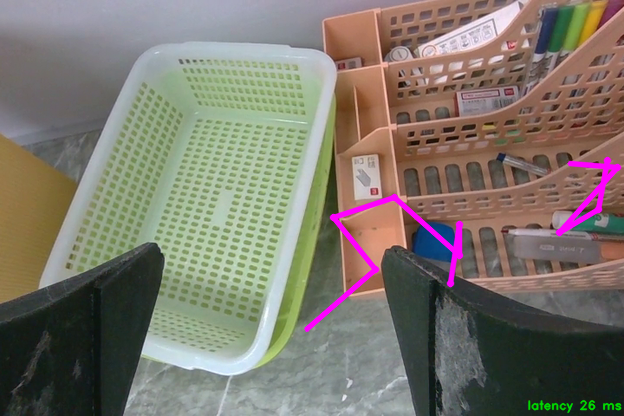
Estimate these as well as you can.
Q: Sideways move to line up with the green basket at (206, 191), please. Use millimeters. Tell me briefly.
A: Just about 102 mm left.
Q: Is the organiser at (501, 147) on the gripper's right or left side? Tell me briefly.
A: It's right for the organiser at (501, 147).
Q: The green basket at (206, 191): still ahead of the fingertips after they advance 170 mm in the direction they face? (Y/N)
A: Y
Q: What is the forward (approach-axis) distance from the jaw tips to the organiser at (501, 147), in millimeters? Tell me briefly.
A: 248 mm.
